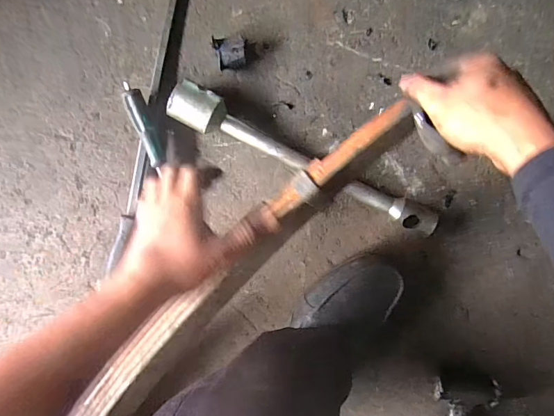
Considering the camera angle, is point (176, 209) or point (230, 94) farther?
point (230, 94)

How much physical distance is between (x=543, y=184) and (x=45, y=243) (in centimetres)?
61.0

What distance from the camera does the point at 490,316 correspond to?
1.964ft

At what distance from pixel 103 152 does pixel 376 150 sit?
0.39 meters

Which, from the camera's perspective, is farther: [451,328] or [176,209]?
[451,328]

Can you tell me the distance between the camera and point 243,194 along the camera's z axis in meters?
0.59

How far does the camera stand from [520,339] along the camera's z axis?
1.944 ft

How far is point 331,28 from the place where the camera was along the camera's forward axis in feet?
1.91

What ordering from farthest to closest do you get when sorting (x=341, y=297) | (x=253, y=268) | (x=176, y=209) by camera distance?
(x=341, y=297), (x=253, y=268), (x=176, y=209)

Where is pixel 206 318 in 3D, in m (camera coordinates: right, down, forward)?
(-0.084, 0.136, 0.497)

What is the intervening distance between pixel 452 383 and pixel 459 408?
34mm

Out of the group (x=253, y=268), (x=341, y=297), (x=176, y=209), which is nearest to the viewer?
(x=176, y=209)

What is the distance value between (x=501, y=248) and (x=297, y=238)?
306 mm

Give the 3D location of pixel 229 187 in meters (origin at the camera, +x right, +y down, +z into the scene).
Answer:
(-0.066, -0.029, 0.592)

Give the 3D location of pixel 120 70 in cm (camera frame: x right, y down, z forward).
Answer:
(-21.5, -19.0, 58.8)

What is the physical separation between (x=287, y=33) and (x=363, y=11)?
11.4 centimetres

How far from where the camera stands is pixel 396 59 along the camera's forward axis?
23.00 inches

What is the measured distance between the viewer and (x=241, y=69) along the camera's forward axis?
22.94 inches

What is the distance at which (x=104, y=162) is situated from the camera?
0.60 meters

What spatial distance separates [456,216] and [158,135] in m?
0.44

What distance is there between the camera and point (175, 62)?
0.58 metres

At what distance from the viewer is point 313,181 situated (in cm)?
42.0
